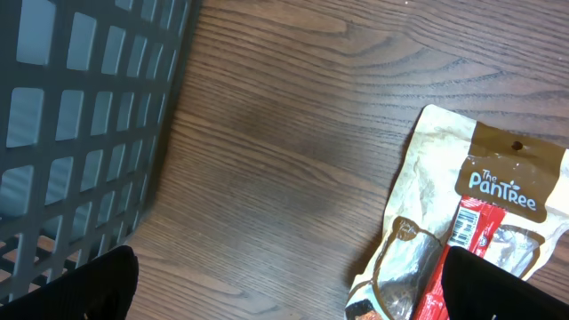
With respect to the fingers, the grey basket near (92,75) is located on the left.
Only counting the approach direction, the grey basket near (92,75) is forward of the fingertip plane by 3.0 inches.
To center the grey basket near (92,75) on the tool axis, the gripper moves 3.8 inches left and 1.9 inches up.
